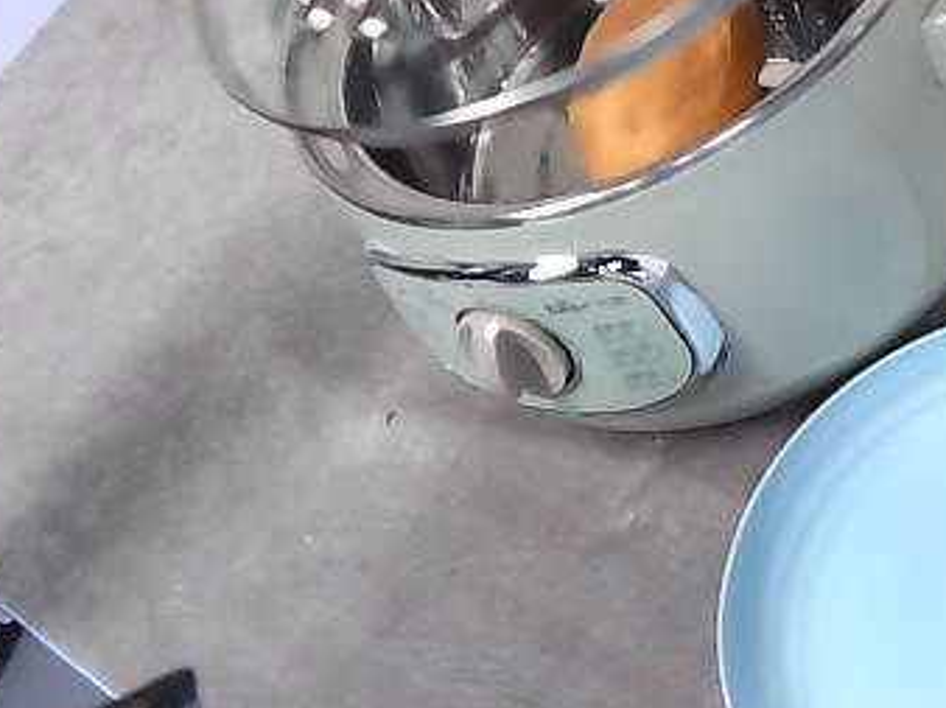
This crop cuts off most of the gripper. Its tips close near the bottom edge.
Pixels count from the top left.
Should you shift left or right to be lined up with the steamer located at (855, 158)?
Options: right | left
right
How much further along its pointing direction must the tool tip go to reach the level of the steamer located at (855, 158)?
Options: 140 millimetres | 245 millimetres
245 millimetres
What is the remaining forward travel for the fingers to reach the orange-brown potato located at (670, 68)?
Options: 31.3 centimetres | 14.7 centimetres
31.3 centimetres
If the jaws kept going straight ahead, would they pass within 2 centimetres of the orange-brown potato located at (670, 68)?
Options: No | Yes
No
